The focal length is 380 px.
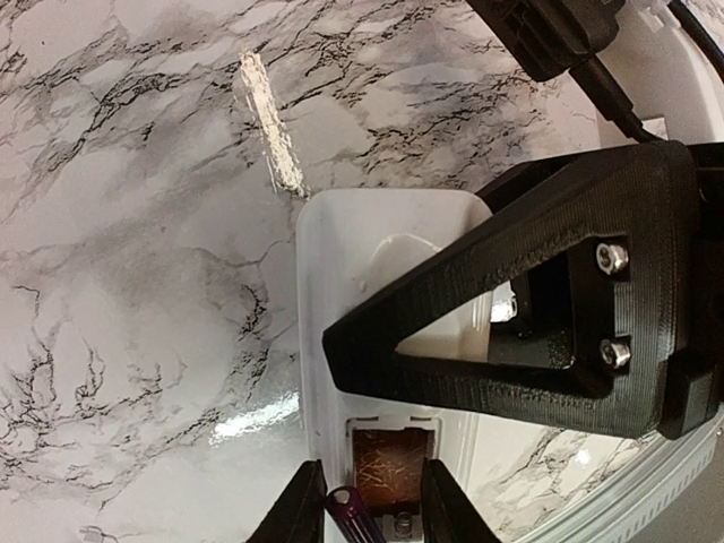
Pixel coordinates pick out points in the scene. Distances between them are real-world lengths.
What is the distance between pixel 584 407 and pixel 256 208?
12.4 cm

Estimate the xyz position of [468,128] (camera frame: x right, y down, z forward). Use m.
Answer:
(0.042, -0.064, 0.150)

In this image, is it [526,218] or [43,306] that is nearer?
[526,218]

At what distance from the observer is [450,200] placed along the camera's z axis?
8.6cm

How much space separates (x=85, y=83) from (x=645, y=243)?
0.627ft

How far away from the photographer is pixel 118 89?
0.116 meters

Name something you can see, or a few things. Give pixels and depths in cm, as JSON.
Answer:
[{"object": "dark battery", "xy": [351, 515], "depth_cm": 8.0}]

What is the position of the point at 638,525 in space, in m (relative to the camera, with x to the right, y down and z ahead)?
(0.253, 0.230, 0.244)

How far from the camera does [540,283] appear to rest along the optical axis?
106 mm

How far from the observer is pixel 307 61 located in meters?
0.132

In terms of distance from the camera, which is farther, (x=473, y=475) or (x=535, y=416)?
(x=473, y=475)

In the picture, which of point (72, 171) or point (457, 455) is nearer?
point (457, 455)

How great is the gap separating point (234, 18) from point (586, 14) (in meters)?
0.127

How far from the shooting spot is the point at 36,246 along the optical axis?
0.117 metres

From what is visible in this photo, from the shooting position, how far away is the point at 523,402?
0.077 metres

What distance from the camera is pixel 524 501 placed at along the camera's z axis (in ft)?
0.639

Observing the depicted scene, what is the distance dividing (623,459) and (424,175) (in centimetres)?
24.7

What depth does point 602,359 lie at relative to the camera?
0.239 ft
